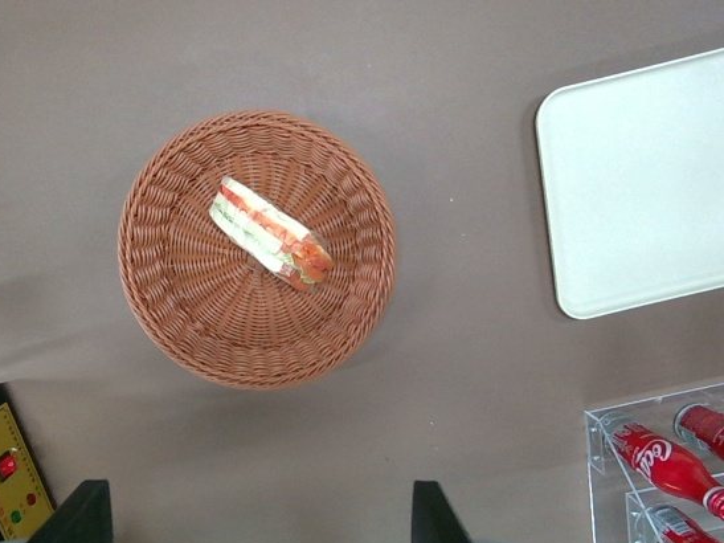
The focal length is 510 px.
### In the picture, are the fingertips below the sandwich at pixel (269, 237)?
Yes.

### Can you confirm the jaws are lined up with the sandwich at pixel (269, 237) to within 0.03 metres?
no

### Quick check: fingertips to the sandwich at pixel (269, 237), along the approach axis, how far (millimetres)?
Close to 335 millimetres.

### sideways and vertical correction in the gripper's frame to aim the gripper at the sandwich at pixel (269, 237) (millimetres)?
Move 18 millimetres left and 79 millimetres up.

